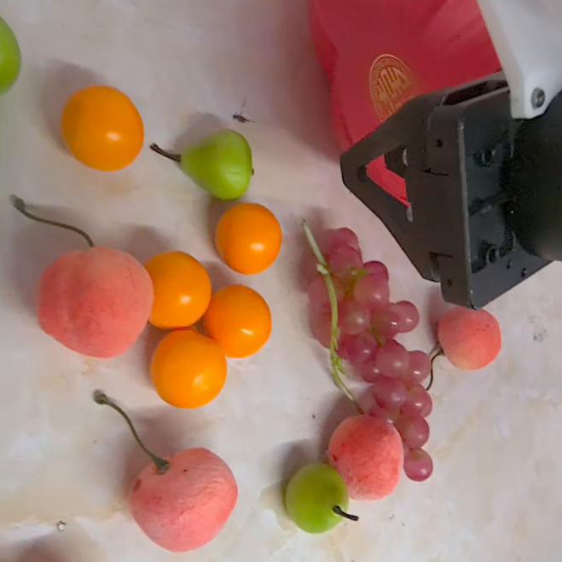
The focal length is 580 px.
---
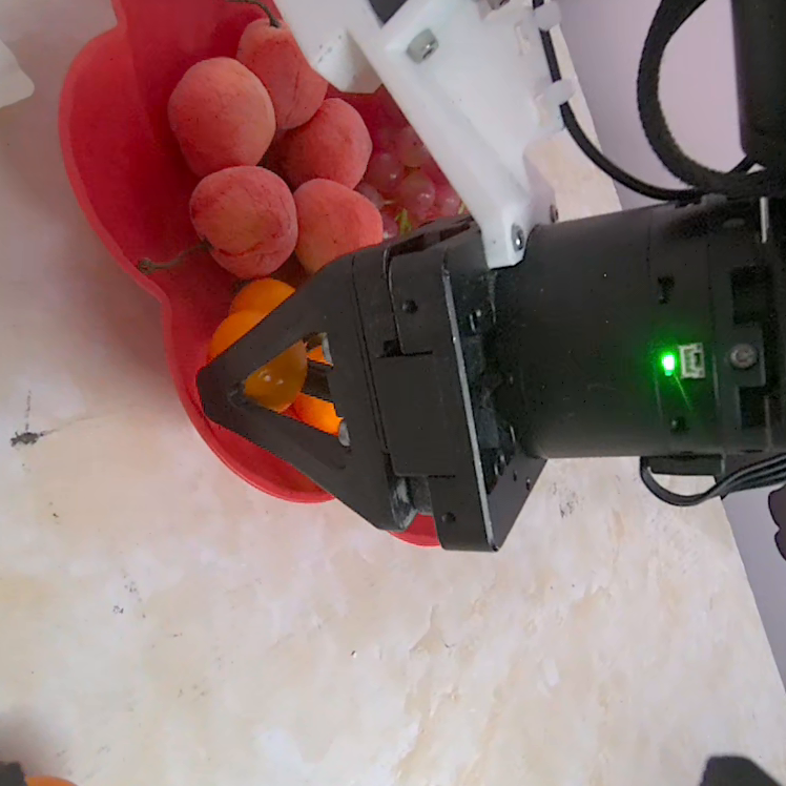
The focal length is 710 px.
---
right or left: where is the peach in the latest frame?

left

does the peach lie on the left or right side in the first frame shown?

right

